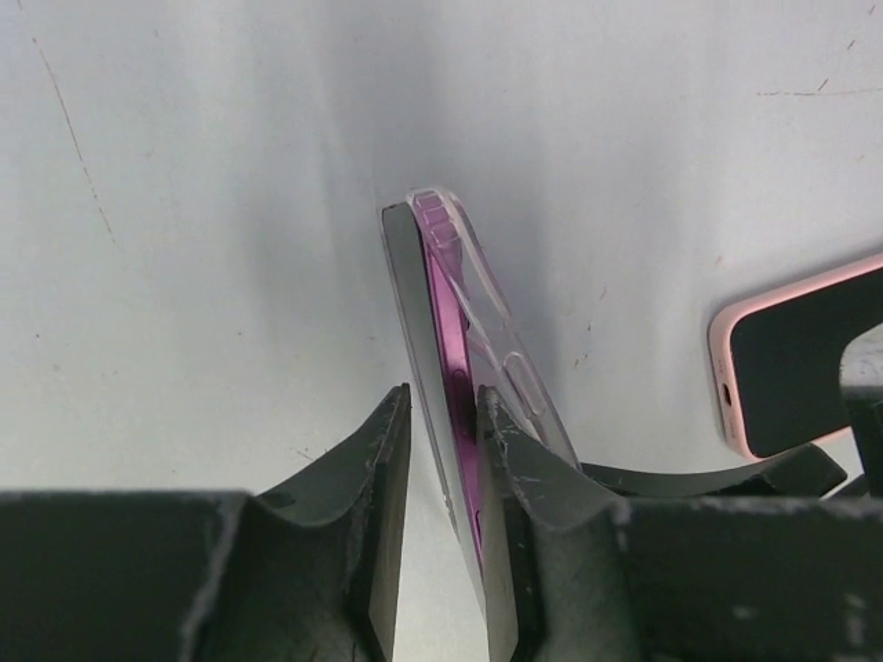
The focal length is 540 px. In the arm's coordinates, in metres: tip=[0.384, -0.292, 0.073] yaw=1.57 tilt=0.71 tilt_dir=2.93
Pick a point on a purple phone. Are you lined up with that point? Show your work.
Purple phone: pixel (444, 331)
Going straight down, the gripper lands at: (439, 399)
Gap right in the image ≈ 0.001 m
Gap up in the image ≈ 0.020 m
Image right, in the arm's axes = (cos(yaw), sin(yaw)) = (cos(1.57), sin(1.57)) = (0.001, 1.000)
Image up, in the arm's axes = (-sin(yaw), cos(yaw)) = (-1.000, 0.001)
Move = gap right × image right + gap up × image up = 0.001 × (0.001, 1.000) + 0.020 × (-1.000, 0.001) = (-0.020, 0.001) m
New position = tip + move = (0.384, -0.292) + (-0.020, 0.001) = (0.364, -0.291) m
Length of the move = √((-0.020)² + 0.001²) = 0.02002 m
Lined up (within 0.02 m)? 0.02002 ≥ 0.02, so no
